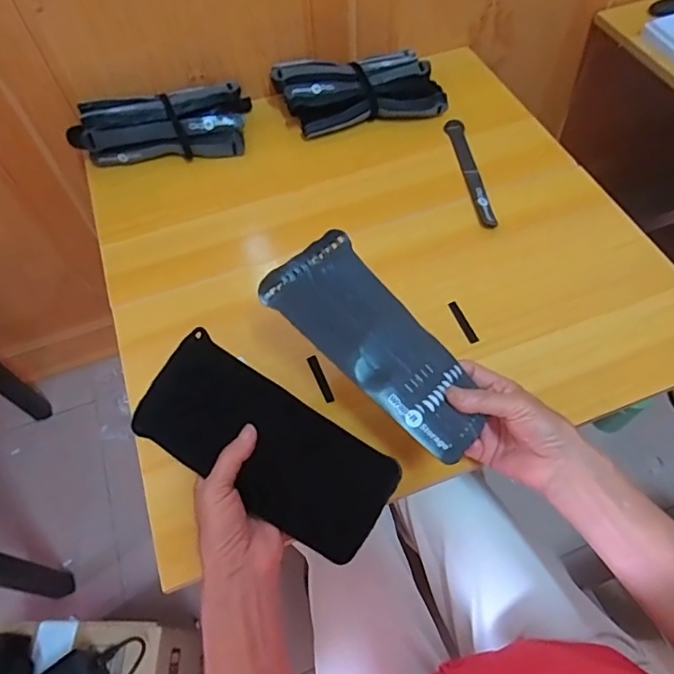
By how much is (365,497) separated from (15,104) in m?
0.65

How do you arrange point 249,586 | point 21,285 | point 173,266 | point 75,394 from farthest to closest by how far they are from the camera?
point 75,394
point 21,285
point 173,266
point 249,586

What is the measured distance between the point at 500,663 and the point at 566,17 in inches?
35.95

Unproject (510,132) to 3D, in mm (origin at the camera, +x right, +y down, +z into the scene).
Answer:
(229, -271, 684)

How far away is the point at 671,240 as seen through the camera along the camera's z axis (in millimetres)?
1075

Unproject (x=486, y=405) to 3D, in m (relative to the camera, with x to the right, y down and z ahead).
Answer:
(0.115, 0.053, 0.399)

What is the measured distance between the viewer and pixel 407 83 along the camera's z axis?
690 mm

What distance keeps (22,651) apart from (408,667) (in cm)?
42.9

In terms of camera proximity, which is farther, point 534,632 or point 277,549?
point 534,632

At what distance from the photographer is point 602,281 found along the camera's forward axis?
0.55 metres

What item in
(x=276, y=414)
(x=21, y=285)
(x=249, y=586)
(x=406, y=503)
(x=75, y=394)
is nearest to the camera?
(x=249, y=586)

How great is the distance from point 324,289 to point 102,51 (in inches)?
18.69

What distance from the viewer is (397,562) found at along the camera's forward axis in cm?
51.0

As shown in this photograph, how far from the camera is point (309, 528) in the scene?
37.6 centimetres

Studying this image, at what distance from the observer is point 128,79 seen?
67.3cm

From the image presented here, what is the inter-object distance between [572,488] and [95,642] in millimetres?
542

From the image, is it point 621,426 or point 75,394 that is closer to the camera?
point 621,426

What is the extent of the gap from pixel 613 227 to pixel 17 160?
0.77 meters

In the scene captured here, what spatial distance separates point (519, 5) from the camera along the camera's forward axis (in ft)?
2.61

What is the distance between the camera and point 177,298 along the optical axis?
55.7 centimetres

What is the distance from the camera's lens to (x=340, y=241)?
440 millimetres

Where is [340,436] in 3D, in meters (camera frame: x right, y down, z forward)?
(0.002, 0.075, 0.389)

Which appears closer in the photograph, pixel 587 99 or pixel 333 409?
pixel 333 409
